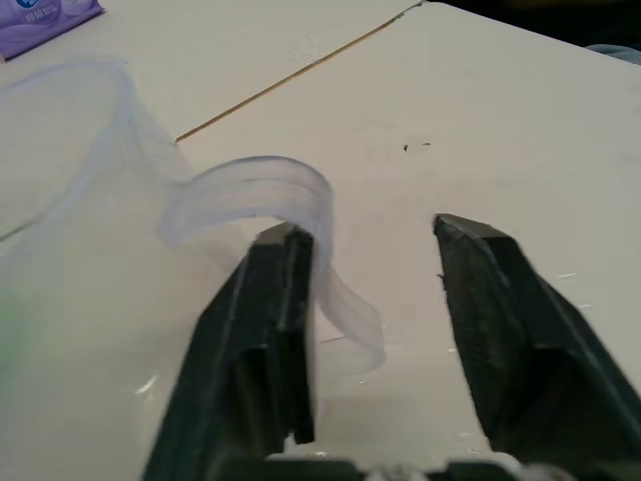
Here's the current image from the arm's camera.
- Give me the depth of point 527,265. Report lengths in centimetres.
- Around 7.0 centimetres.
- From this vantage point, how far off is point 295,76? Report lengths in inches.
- Its depth is about 11.2 inches.
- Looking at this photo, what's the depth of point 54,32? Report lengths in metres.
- 0.498 metres.
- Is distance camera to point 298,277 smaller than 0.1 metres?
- yep
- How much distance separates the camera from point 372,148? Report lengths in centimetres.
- Roughly 21.4 centimetres from the viewpoint.
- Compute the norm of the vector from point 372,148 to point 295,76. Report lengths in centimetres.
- Straight line: 10.9 centimetres.
